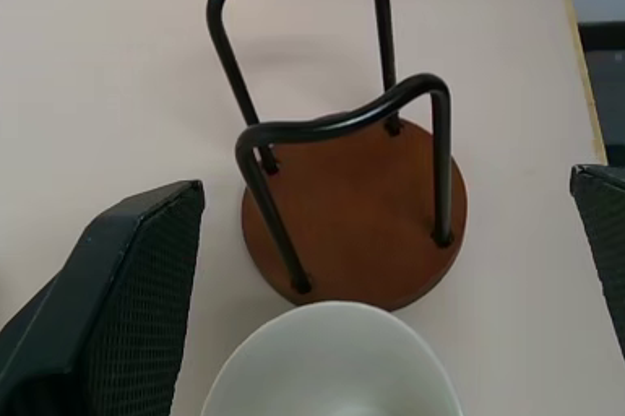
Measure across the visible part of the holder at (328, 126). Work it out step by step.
Real span ~ 6.8 cm
Edge pixels: (237, 142), (450, 106)
Span in the image = sqrt((450 - 237)**2 + (142 - 106)**2) = 216 px
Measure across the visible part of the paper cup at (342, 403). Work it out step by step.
Real span ~ 6.9 cm
Edge pixels: (205, 403), (458, 403)
Span in the image = 458 - 205 = 253 px
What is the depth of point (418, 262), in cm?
27.1
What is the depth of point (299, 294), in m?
0.271
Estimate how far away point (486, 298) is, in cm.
26.6
